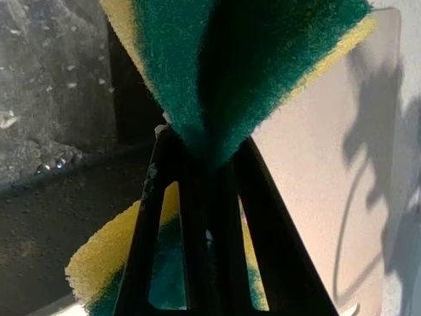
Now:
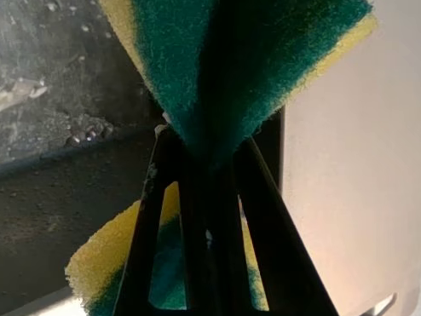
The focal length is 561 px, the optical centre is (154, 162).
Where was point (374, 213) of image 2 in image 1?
[334, 227]
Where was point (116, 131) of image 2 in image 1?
[85, 157]
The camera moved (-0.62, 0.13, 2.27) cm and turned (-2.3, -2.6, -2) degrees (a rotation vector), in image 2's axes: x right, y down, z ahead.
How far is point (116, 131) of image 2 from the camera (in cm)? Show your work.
Match in image 1: (85, 157)
Lens distortion: small
Corrected for the turn = (85, 157) rotated by (2.3, 2.6, 2) degrees = (111, 133)
Shift in x = 111 - 116 = -5 px, too small to triangulate
Depth by eye ≈ 60.2 cm
